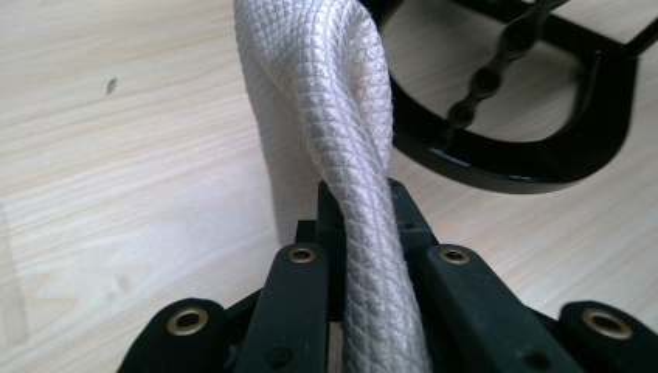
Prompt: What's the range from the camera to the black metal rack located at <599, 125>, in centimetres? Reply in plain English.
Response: The distance from the camera to the black metal rack located at <599, 125> is 27.4 cm.

